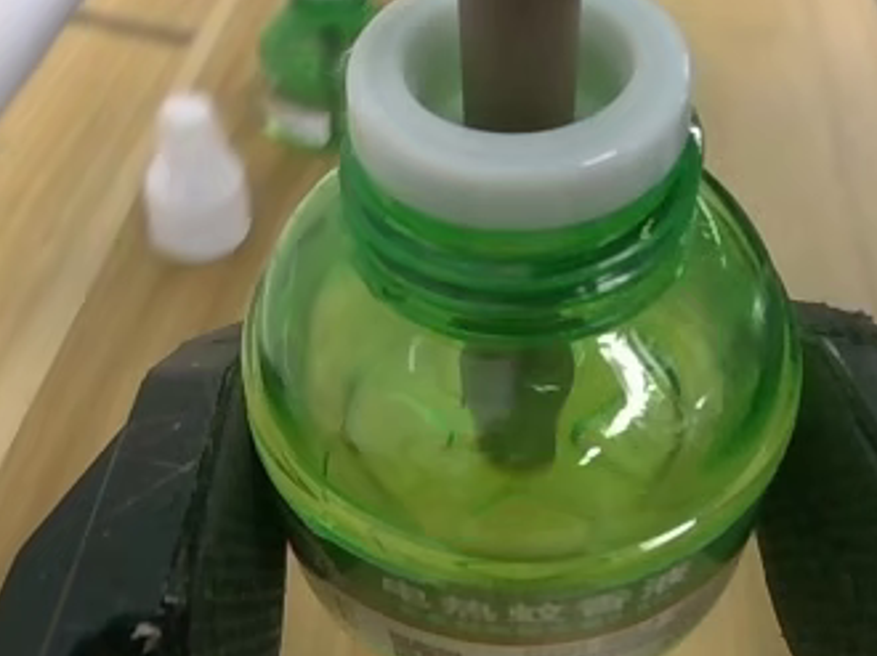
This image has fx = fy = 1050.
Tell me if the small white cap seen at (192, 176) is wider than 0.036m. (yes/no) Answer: No.
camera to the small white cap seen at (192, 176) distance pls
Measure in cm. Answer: Approximately 27cm.
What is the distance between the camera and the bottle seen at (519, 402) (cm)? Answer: Approximately 7cm.
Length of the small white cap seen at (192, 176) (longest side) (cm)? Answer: Approximately 4cm.
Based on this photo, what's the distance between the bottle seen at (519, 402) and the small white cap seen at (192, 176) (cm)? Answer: Approximately 21cm.
